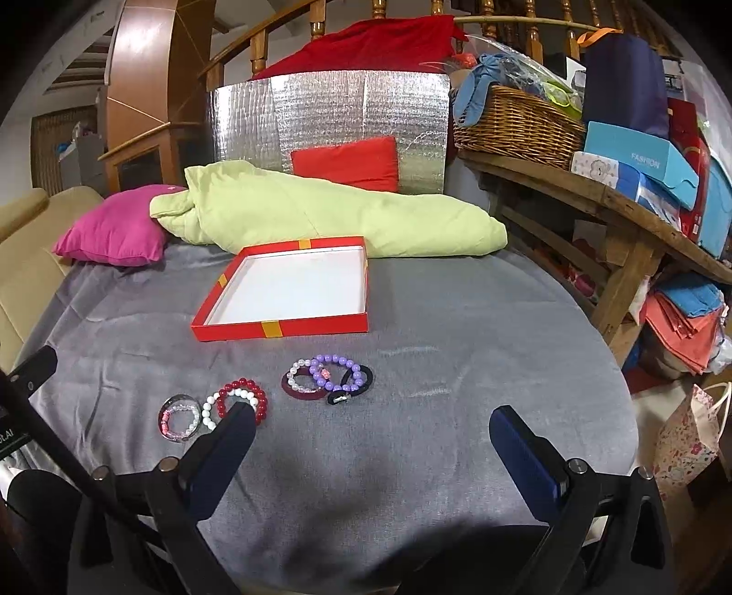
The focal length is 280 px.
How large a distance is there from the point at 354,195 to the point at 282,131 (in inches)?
26.23

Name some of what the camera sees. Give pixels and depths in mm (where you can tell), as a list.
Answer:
- red bead bracelet [261, 397]
- wooden shelf [595, 202]: 359 mm
- black hair tie [359, 380]
- pale green blanket [320, 220]: 550 mm
- shallow red box [279, 329]: 362 mm
- clear bangle [180, 419]

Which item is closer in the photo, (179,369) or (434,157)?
(179,369)

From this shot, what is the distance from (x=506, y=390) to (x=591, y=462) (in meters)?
0.15

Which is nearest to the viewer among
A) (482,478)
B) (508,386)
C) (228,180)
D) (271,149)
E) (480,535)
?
(480,535)

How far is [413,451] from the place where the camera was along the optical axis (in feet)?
0.81

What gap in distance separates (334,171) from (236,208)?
55.5 cm

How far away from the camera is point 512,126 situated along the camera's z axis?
55.7 centimetres

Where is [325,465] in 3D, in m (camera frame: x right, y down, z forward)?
(-0.042, 0.132, 0.234)

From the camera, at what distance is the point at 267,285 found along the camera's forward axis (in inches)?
18.60

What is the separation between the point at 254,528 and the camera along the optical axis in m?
0.18

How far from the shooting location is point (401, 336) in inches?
14.63

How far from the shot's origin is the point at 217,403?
0.27 meters

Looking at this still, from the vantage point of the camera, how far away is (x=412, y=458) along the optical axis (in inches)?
9.49

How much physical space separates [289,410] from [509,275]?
1.596 ft

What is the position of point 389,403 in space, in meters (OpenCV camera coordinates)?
(0.019, 0.086, 0.286)

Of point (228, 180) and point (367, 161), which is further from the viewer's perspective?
point (367, 161)

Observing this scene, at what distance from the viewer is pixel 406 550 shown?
0.18 meters
